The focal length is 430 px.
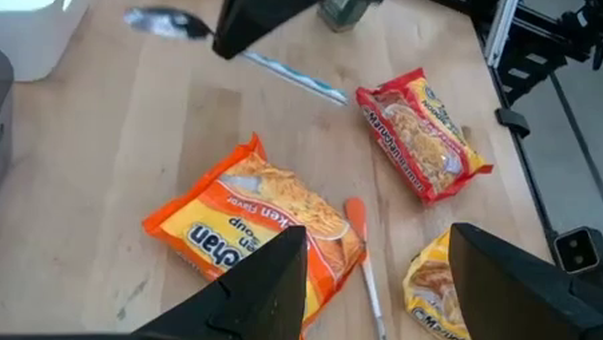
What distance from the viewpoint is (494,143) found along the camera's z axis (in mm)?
543

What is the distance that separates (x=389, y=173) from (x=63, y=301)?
0.983ft

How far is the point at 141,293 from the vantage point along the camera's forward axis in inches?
11.83

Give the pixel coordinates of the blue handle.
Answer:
(304, 80)

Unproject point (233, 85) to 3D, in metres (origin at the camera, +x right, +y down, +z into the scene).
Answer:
(-0.065, -0.082, 0.423)

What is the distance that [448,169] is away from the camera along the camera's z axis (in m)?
0.421

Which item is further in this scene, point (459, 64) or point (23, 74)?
point (459, 64)

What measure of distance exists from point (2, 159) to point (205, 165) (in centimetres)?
13.6

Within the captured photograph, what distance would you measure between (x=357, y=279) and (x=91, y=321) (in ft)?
0.651

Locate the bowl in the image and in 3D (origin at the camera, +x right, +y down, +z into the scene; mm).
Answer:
[158,20], at (-87, -92, 271)

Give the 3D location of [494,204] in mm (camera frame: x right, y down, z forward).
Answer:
(223, 40, 485)

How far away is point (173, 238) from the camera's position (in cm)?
30.2

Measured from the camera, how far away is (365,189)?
0.421m

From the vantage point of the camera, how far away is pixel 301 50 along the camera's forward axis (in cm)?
48.8

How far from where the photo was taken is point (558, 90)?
246.1cm

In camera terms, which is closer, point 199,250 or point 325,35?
point 199,250

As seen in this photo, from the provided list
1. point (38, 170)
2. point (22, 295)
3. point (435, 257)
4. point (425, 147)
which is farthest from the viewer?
point (425, 147)

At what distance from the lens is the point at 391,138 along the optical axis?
0.430 m

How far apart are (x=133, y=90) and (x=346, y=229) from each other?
0.215m
